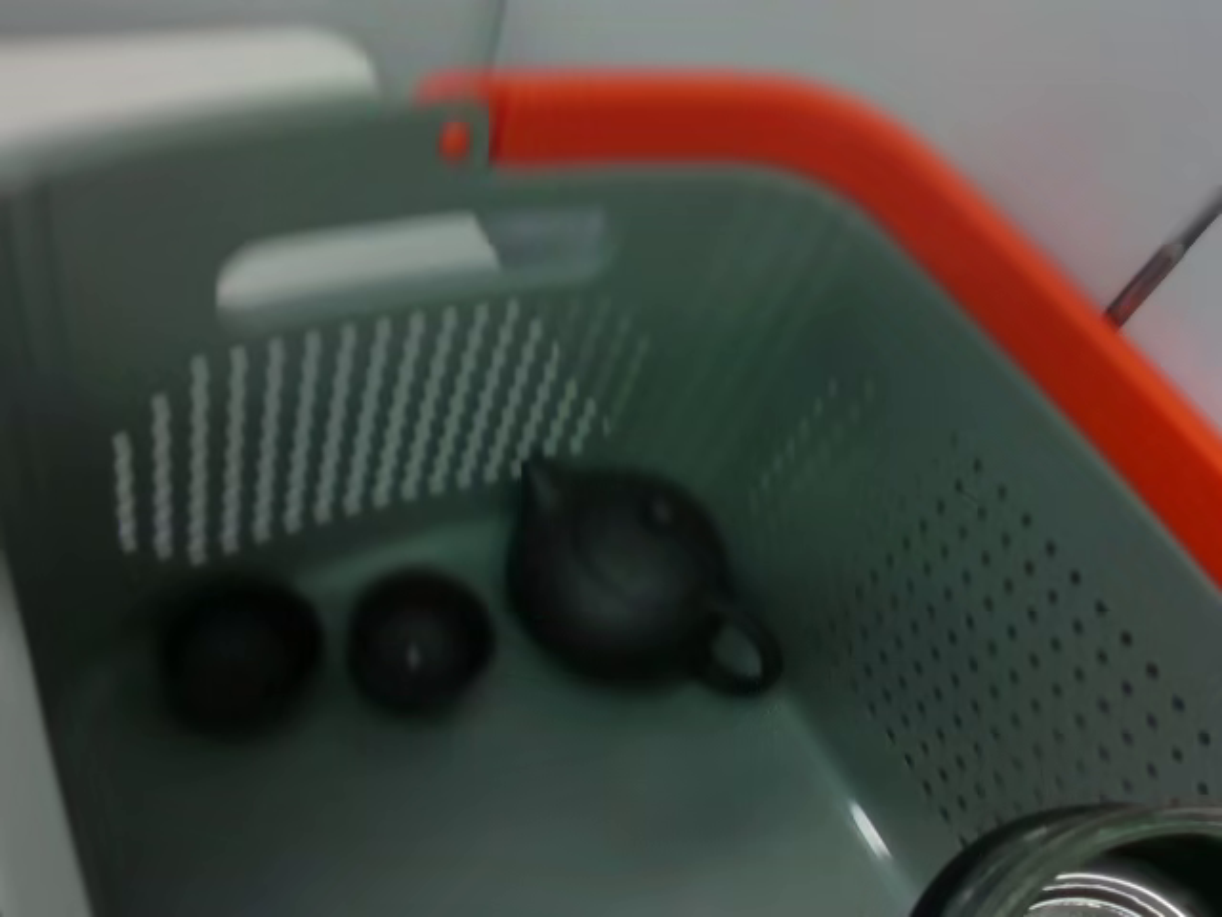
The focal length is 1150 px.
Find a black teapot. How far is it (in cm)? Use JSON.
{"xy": [617, 558], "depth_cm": 37.7}
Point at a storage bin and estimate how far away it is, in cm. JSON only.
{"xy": [749, 297], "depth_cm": 36.6}
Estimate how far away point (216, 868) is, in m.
0.32
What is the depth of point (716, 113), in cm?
32.0
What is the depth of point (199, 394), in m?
0.31
